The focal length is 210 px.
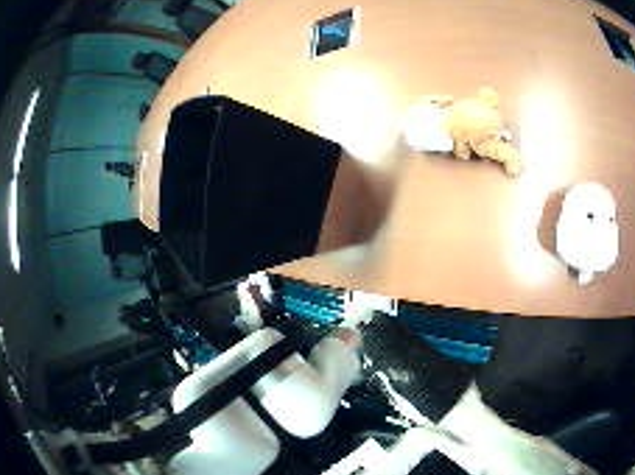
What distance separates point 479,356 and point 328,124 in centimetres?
65.2

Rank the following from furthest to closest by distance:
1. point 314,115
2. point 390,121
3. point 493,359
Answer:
1. point 493,359
2. point 314,115
3. point 390,121

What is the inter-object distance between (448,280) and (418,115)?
0.304 metres

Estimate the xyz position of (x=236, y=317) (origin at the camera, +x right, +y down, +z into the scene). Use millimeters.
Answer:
(-666, 625, 1604)

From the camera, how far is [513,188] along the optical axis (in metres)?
0.258

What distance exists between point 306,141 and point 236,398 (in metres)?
0.413

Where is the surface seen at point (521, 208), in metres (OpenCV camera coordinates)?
(0.343, -0.056, 0.252)

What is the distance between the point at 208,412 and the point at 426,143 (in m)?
0.472

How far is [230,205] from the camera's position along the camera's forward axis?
30.2 cm

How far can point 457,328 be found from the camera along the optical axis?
375 millimetres

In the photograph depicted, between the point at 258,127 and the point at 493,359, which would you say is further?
the point at 493,359

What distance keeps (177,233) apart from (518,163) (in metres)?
0.705

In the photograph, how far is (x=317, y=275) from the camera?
54.0 cm

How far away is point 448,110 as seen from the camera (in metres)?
0.257

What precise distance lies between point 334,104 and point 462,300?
1.709 ft

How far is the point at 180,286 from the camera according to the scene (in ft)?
12.274

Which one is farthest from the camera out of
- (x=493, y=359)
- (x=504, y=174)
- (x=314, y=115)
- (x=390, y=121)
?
(x=493, y=359)

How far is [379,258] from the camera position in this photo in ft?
1.415

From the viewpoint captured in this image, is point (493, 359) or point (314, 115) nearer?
point (314, 115)

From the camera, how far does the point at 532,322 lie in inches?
26.73

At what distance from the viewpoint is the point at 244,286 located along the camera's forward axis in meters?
1.541

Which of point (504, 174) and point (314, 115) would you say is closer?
point (504, 174)

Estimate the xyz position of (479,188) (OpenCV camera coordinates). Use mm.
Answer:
(281, -91, 296)
